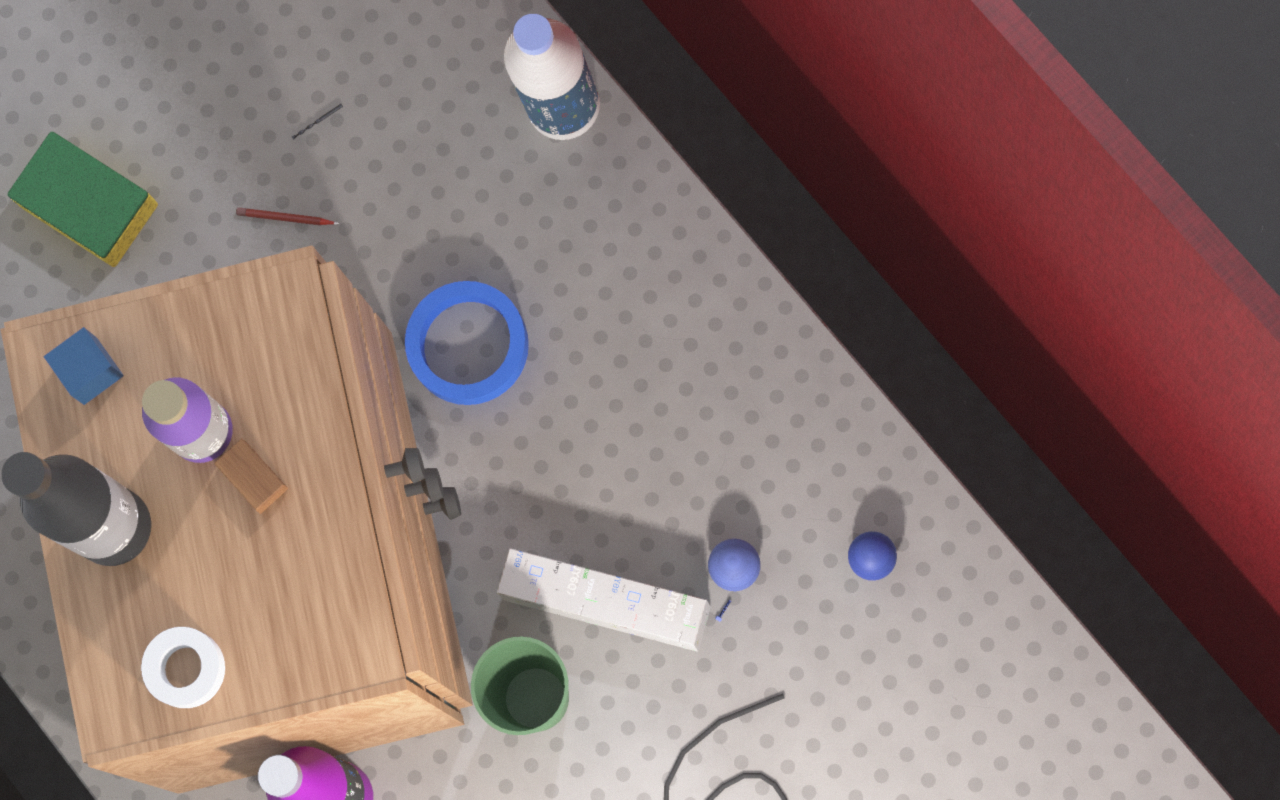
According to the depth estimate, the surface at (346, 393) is 2.37 m from the camera.
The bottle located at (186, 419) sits 2.27 m from the camera.
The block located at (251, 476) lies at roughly 2.34 m from the camera.
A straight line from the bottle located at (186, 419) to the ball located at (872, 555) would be 0.59 m long.
